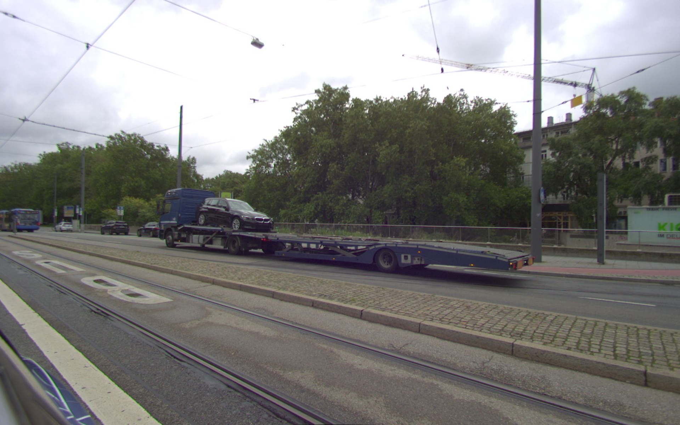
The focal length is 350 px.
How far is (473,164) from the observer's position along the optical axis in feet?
179

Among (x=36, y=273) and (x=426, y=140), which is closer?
(x=36, y=273)

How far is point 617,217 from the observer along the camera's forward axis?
141ft

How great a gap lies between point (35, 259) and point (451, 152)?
172 ft

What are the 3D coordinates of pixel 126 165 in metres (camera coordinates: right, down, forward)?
(-41.54, -8.81, 70.48)

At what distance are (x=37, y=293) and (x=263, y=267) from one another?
5755 mm

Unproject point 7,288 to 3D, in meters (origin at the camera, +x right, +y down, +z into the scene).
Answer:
(-6.88, 1.57, 7.43)

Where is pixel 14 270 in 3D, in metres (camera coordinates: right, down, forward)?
(-9.36, 1.67, 10.33)

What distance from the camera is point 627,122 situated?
39355 millimetres

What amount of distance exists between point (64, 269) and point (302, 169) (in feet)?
156

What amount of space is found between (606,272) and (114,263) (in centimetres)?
1542

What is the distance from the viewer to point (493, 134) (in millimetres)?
53089

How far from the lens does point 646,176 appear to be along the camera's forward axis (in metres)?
40.2

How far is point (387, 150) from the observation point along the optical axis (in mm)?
44939

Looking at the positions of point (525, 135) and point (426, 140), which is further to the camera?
point (525, 135)

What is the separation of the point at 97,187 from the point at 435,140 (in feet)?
208

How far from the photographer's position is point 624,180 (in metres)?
40.2

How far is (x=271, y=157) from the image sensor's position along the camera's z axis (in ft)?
229

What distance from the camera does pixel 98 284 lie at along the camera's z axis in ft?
25.5

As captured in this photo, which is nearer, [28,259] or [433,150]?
[28,259]

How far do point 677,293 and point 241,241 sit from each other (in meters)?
13.5

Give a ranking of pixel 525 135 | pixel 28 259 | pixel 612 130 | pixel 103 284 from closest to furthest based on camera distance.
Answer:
pixel 103 284 < pixel 28 259 < pixel 612 130 < pixel 525 135

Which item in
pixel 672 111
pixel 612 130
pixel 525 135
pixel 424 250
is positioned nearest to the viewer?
pixel 424 250
